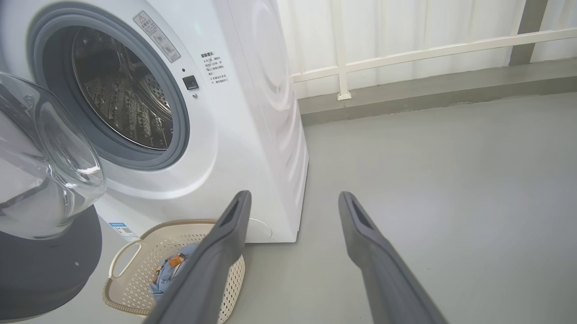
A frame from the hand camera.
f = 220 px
[INFO] sensor-to-floor at [451, 179] distance (millimeters): 684
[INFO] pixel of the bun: Bun not visible
[INFO] pixel of the washing machine: [244, 135]
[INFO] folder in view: NO
